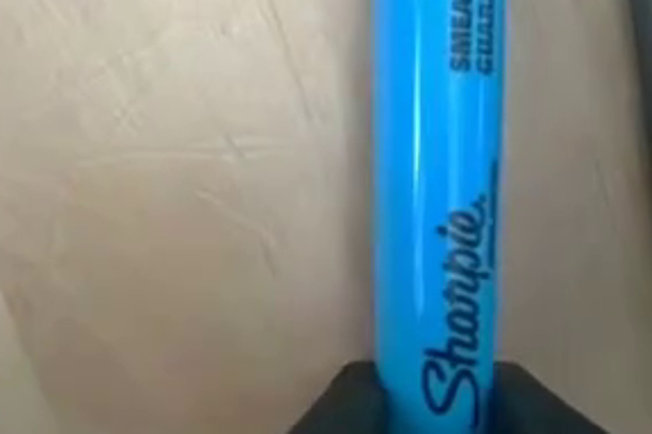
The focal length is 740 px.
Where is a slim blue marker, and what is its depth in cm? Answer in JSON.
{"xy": [444, 73], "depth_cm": 8.6}
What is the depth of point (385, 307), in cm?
9.1
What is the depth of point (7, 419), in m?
0.084
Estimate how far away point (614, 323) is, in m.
0.103
